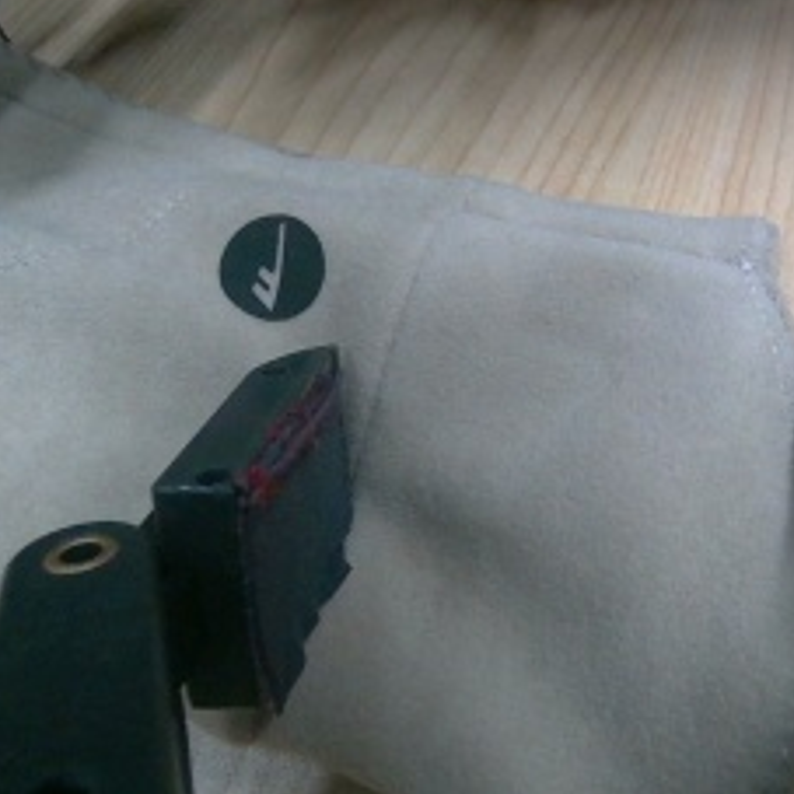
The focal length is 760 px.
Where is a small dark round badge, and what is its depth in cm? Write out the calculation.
Position in the image: (271, 267)
Opposite edges: (238, 305), (312, 230)
Size in the image = sqrt((312 - 238)**2 + (305 - 230)**2) = 105 px
True size ~ 1.6 cm
Distance from the camera = focal length * true size / size in the image = 760 * 1.6 / 105 = 11.6 cm
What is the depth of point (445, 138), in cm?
14.9
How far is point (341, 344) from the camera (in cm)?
10.5
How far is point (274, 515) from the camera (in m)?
0.073
